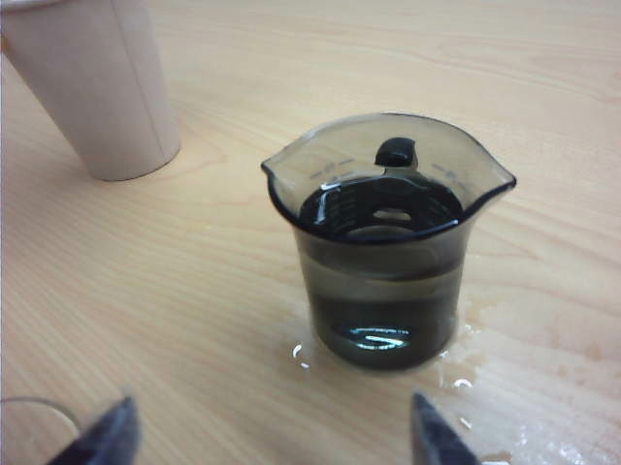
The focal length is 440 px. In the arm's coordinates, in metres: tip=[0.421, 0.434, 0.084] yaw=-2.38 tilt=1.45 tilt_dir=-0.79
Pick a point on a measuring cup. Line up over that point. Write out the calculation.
Measuring cup: pixel (380, 193)
Where the gripper would land: below the image
Error right in the image ≈ 0.029 m
Error up in the image ≈ 0.069 m
Image right, in the arm's axes = (cos(yaw), sin(yaw)) = (cos(-2.38), sin(-2.38)) = (-0.724, -0.690)
Image up, in the arm's axes = (-sin(yaw), cos(yaw)) = (0.690, -0.724)
Move = error right · image right + error up · image up = 0.029 · (-0.724, -0.690) + 0.069 · (0.690, -0.724) = (0.027, -0.070) m
Target = tip + move = (0.421, 0.434) + (0.027, -0.070) = (0.448, 0.364) m
Distance to move = √(0.027² + (-0.070)²) = 0.075 m
Already lined up (within 0.02 m)? 0.075 ≥ 0.02, so no
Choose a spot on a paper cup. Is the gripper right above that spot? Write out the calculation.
Paper cup: pixel (84, 53)
Where the gripper would land: below the image
Error right in the image ≈ -0.090 m
Error up in the image ≈ 0.142 m
Image right, in the arm's axes = (cos(yaw), sin(yaw)) = (cos(-2.38), sin(-2.38)) = (-0.724, -0.690)
Image up, in the arm's axes = (-sin(yaw), cos(yaw)) = (0.690, -0.724)
Move = error right · image right + error up · image up = -0.090 · (-0.724, -0.690) + 0.142 · (0.690, -0.724) = (0.163, -0.041) m
Target = tip + move = (0.421, 0.434) + (0.163, -0.041) = (0.584, 0.393) m
Distance to move = √(0.163² + (-0.041)²) = 0.168 m
Lined up (within 0.02 m)? 0.168 ≥ 0.02, so no
